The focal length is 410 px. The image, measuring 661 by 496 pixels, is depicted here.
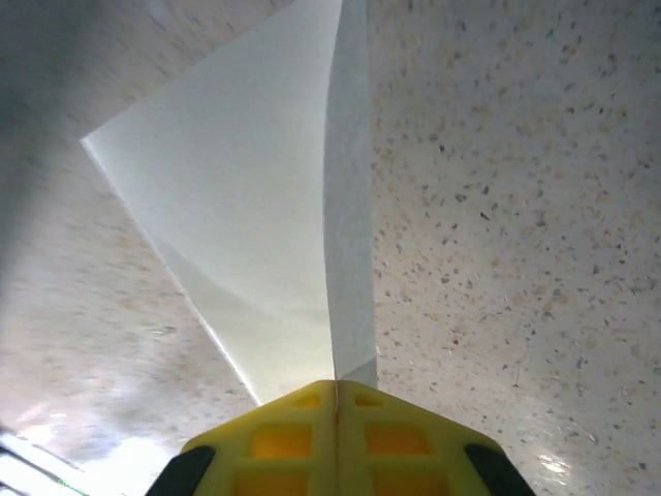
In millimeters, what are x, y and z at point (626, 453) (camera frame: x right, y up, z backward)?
(117, -80, -159)

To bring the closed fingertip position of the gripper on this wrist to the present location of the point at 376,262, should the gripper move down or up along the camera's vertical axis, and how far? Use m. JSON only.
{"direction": "up", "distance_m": 0.030}

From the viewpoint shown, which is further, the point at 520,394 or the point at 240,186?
the point at 240,186

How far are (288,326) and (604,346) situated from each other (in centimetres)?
13.4

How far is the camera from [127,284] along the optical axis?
22.6 cm

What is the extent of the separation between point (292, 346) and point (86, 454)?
17.5 centimetres

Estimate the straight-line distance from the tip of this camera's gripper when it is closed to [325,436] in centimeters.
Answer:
2.7

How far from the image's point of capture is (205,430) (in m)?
0.225

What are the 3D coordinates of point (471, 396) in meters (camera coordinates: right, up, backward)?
(0.061, -0.063, -0.175)

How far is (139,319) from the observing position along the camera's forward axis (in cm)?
22.7

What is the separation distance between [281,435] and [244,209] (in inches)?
5.43

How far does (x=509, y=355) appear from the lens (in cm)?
16.7

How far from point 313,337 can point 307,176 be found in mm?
76

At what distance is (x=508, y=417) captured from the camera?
0.172 meters

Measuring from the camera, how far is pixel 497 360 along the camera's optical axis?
0.169 m

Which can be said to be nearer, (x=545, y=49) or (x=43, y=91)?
(x=545, y=49)

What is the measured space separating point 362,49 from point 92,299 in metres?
0.202

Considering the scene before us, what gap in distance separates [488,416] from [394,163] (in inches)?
4.58

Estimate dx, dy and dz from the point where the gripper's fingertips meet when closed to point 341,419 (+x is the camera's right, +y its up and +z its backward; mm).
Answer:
(0, 5, 21)

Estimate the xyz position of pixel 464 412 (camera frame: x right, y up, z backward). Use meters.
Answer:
(0.058, -0.071, -0.177)

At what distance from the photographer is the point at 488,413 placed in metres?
0.174

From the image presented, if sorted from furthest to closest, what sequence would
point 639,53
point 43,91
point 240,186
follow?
point 43,91, point 240,186, point 639,53

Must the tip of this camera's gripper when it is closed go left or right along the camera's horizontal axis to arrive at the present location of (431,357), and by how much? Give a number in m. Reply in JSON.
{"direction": "right", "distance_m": 0.042}

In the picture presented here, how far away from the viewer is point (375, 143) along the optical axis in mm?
171

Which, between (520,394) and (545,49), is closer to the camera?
(545,49)

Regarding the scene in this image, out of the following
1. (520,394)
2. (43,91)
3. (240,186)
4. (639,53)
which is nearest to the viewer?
(639,53)

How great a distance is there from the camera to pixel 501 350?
16.8 cm
